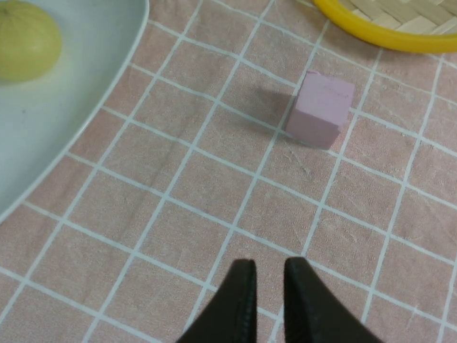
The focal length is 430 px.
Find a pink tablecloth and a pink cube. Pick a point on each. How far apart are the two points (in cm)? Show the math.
Pink tablecloth: at (365, 215), depth ≈ 29.2 cm
Pink cube: at (322, 114), depth ≈ 27.8 cm
Gap across the image ≈ 7.3 cm
Depth gap = 29.2 − 27.8 = 1.4 cm
Total distance = √(gap across the image² + depth gap²) = √(7.3² + 1.4²) = 7.4 cm
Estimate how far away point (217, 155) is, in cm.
29.7
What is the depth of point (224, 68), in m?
0.32
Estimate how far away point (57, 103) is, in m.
0.29
